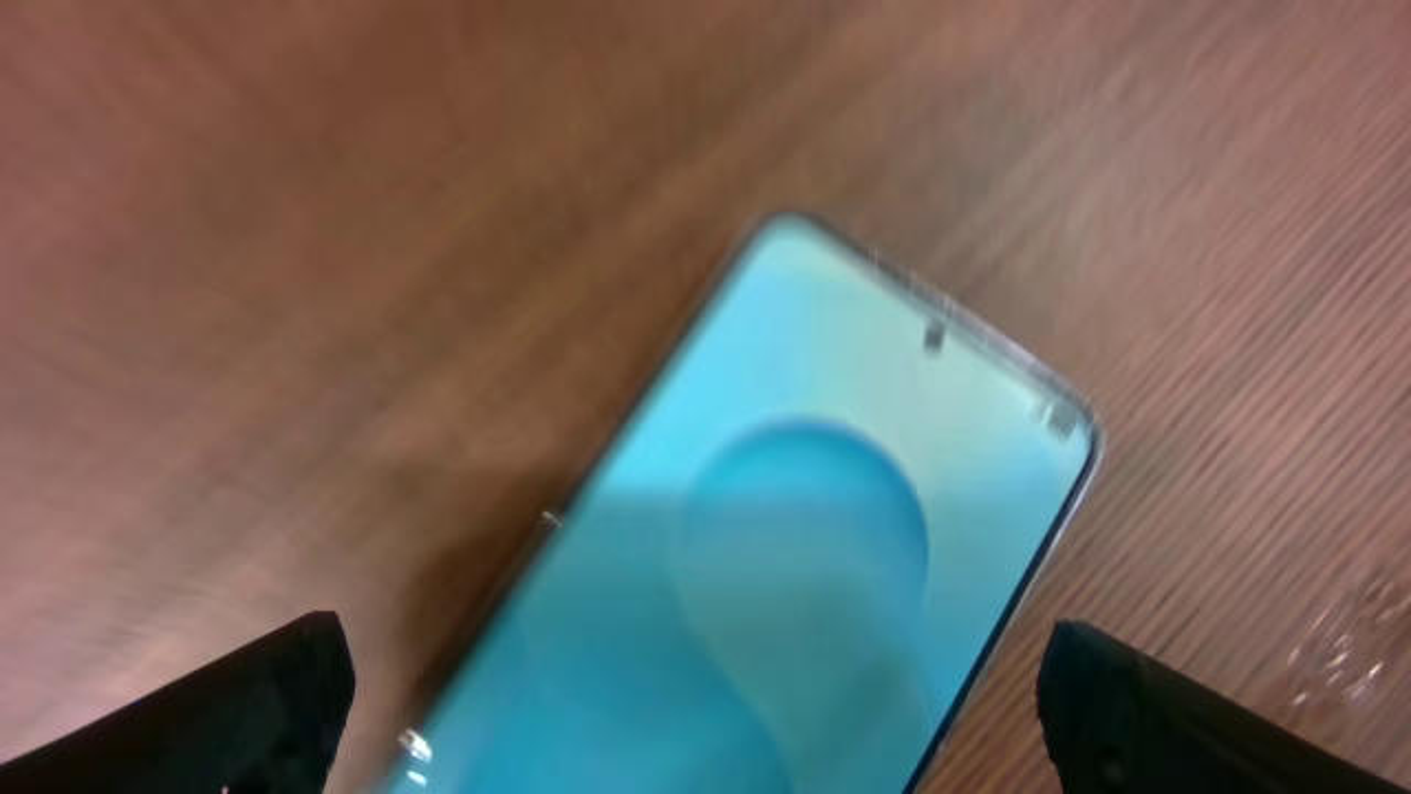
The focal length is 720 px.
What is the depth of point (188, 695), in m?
0.068
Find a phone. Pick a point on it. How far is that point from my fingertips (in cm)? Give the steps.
Where the fingertips would meet: pixel (699, 652), depth ≈ 9.5 cm
Phone: pixel (741, 636), depth ≈ 11.8 cm
Forward = object depth - fingertip depth = 11.8 - 9.5 = 2.3 cm
Right of the fingertips ≈ 0.7 cm
Down from the fingertips ≈ 0.5 cm
Total distance = √(forward² + right² + down²) = √(2.3² + 0.7² + 0.5²) = 2.5 cm
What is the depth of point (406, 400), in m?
0.115
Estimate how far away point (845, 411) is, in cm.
12.4
